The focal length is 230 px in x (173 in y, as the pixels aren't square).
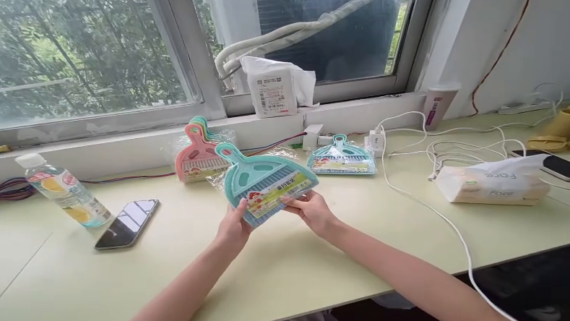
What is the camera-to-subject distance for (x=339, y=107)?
0.774m

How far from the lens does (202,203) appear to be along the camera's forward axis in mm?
583

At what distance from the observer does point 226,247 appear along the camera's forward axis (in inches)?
12.42

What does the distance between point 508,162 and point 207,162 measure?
62.3 cm

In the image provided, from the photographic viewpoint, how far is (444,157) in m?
0.659

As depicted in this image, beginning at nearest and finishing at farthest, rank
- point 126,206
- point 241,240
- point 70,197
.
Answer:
1. point 241,240
2. point 70,197
3. point 126,206

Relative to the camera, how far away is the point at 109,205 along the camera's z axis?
549 millimetres

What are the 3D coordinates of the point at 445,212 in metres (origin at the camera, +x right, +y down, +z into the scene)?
(0.312, 0.136, 0.456)

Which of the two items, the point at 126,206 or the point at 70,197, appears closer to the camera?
the point at 70,197

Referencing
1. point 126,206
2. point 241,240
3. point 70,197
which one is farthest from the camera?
point 126,206

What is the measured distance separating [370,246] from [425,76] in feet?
2.667

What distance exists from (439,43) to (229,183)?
0.844m

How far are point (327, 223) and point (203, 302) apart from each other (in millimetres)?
229

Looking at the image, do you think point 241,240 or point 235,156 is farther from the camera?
point 235,156

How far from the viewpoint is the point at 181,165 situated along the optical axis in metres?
0.583

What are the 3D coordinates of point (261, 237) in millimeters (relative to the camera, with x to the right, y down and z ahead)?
(-40, 171, 369)

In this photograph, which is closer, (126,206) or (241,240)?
(241,240)

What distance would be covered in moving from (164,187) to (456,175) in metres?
0.696

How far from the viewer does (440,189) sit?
0.514 m

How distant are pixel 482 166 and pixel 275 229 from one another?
0.408 metres

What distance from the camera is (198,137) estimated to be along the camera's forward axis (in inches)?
22.13

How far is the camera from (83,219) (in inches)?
17.61

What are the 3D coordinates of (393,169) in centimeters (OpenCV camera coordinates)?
(27.9, 3.2, 61.5)
